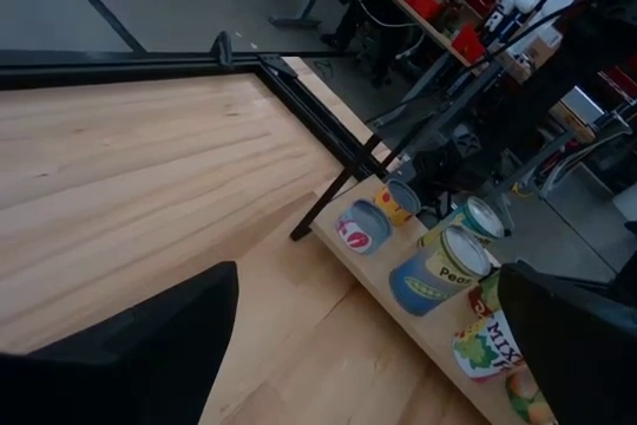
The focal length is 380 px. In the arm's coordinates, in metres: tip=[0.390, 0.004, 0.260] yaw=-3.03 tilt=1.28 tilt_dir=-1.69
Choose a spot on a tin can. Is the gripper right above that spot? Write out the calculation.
Tin can: at (398, 200)
Spot straight below the gripper: below the image
Error right in the image ≈ 0.209 m
Error up in the image ≈ 0.357 m
Image right, in the arm's axes = (cos(yaw), sin(yaw)) = (cos(-3.03), sin(-3.03)) = (-0.994, -0.111)
Image up, in the arm's axes = (-sin(yaw), cos(yaw)) = (0.111, -0.994)
Move = error right × image right + error up × image up = 0.209 × (-0.994, -0.111) + 0.357 × (0.111, -0.994) = (-0.168, -0.378) m
Target = tip + move = (0.390, 0.004) + (-0.168, -0.378) = (0.222, -0.374) m
Length of the move = √((-0.168)² + (-0.378)²) = 0.414 m
Lined up (within 0.02 m)? 0.414 ≥ 0.02, so no
